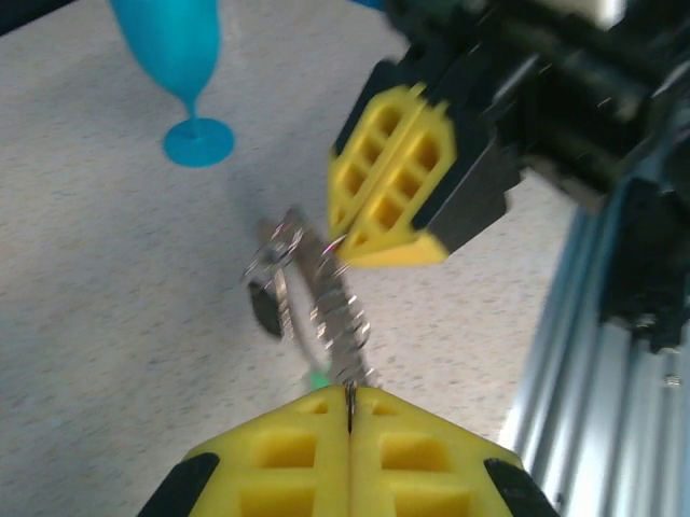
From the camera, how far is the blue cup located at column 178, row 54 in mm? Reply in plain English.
Close to 329 mm.
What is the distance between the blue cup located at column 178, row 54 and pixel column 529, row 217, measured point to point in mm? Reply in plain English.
The distance is about 359 mm.
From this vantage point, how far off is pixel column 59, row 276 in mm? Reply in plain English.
Around 351 mm.
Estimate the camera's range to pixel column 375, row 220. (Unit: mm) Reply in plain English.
Close to 146 mm.
